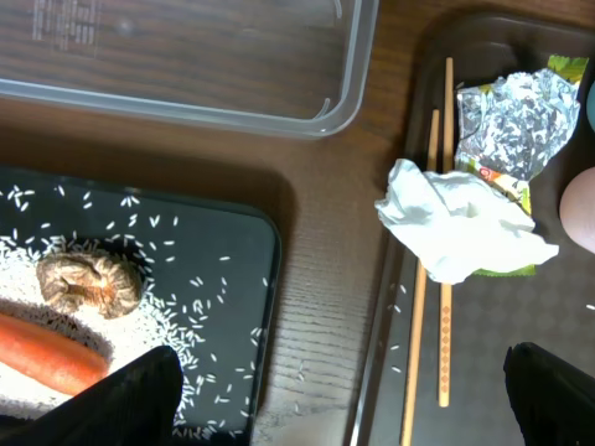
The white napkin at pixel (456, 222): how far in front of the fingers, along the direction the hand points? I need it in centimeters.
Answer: Close to 14.9 cm.
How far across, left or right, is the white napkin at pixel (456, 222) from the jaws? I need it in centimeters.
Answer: It comes to 6.8 cm to the right.
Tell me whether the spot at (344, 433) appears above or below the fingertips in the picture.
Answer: In the picture, the spot at (344, 433) is below the fingertips.
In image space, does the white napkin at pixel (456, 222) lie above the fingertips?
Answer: Yes.
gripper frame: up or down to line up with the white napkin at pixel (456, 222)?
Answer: The gripper should go down.
